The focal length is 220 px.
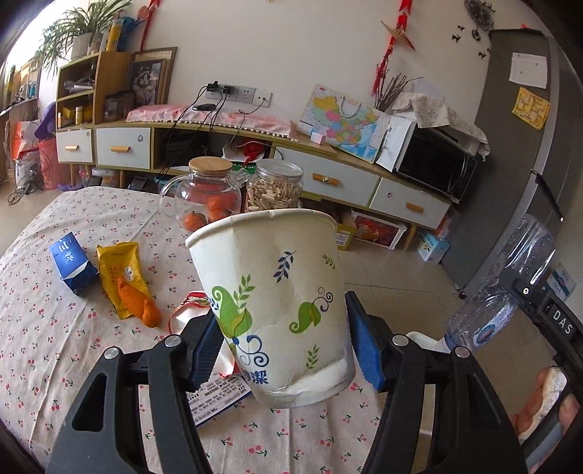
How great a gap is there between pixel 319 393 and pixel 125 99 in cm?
136.7

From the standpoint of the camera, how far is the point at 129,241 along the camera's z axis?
1.087ft

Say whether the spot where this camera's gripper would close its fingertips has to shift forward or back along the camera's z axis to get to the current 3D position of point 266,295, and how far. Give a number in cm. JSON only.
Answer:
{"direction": "back", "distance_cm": 5.2}

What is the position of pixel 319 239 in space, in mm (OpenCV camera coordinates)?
(13, -1, 93)

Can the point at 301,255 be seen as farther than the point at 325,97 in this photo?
No

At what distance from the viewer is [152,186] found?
91.9 cm

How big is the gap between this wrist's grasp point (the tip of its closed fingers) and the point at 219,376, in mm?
142

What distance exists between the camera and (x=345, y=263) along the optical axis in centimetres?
96.8

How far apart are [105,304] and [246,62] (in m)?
1.14

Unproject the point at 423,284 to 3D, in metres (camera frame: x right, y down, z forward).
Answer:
(0.702, 0.222, 0.985)

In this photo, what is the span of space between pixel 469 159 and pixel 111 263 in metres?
1.32

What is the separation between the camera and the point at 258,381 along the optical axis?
7.6 centimetres

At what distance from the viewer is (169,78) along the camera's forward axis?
0.83 m

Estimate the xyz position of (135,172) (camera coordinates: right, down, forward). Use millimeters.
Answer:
(-751, -342, 891)

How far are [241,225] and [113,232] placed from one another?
40.7 cm

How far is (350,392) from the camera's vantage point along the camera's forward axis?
233 millimetres

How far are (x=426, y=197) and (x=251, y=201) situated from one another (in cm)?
95.5

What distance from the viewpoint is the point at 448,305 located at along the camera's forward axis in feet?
2.92

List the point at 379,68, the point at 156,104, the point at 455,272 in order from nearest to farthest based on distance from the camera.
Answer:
1. the point at 379,68
2. the point at 156,104
3. the point at 455,272

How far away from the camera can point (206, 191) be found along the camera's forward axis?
0.37m

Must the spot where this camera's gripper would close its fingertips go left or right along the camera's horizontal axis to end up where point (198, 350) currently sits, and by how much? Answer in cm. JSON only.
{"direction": "left", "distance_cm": 3.2}

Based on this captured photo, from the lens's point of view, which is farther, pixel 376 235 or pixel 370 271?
pixel 376 235

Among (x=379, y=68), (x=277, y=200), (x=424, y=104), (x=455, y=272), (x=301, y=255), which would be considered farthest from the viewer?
(x=455, y=272)

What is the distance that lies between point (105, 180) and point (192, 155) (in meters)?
0.54

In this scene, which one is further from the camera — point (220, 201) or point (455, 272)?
point (455, 272)

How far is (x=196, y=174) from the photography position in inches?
14.15

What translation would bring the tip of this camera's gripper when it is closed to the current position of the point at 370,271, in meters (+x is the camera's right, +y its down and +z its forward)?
(0.375, 0.102, 0.833)
